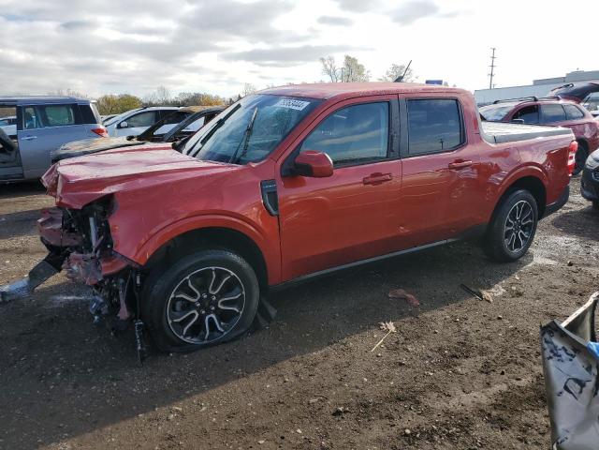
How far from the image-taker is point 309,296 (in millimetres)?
4570

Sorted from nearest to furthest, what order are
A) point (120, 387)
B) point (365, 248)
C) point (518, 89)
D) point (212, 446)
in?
point (212, 446) < point (120, 387) < point (365, 248) < point (518, 89)

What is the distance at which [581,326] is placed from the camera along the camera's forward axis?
230 cm

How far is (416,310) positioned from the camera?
169 inches

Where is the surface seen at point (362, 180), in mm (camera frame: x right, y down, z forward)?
(514, -362, 3967)

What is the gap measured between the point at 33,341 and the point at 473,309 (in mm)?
3627

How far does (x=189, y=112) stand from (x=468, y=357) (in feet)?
27.7

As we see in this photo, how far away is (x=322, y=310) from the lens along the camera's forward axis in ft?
14.1

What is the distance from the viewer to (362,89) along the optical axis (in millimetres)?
4195

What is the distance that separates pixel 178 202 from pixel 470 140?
2913 millimetres

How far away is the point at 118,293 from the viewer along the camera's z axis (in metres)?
3.43

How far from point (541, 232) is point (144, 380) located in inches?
224

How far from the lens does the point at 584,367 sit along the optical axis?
6.37ft

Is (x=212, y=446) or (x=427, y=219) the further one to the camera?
(x=427, y=219)

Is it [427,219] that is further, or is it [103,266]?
[427,219]

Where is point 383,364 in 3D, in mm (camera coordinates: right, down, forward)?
(596, 989, 3469)

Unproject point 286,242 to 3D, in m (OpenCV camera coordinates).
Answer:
(-0.10, 0.13, 3.72)

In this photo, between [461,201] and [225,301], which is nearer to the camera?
[225,301]

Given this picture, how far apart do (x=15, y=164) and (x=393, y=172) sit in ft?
27.6

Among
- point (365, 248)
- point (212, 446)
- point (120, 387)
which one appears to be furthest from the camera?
point (365, 248)

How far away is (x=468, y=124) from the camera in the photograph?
15.5ft

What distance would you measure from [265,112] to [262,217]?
1069mm

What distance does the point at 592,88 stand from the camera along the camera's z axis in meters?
14.4
